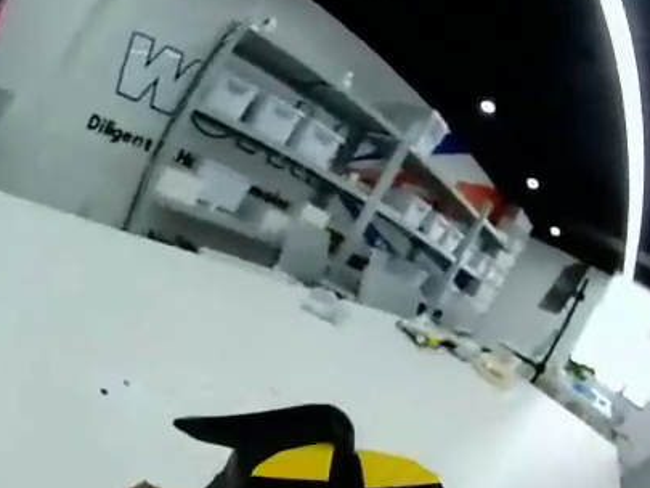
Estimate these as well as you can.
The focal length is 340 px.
distance from camera to point x=580, y=382: 8.7 feet
point x=105, y=294/point x=602, y=371 closer to camera: Point x=105, y=294
depth reading for point x=368, y=318: 3.8 feet
estimated depth of point x=560, y=66: 7.1 feet
point x=87, y=376 depth: 0.9 feet
depth of point x=621, y=371: 11.4 feet
point x=560, y=66 → point x=602, y=371 length: 14.8 feet
